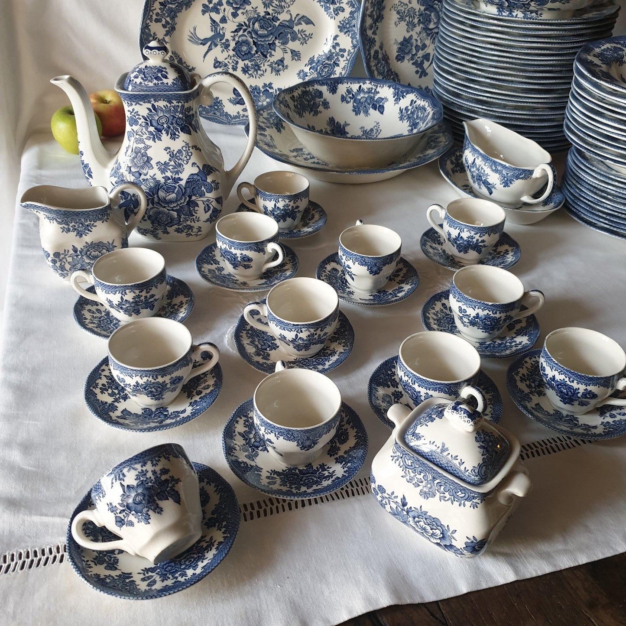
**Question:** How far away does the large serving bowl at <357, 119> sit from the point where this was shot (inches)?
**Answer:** 50.4 inches

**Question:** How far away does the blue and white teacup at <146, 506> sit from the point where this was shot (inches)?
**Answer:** 26.3 inches

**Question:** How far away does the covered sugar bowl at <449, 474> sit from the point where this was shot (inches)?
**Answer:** 27.2 inches

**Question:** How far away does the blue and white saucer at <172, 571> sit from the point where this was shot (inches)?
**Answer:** 26.9 inches

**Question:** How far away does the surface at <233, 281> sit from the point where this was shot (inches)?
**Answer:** 39.1 inches

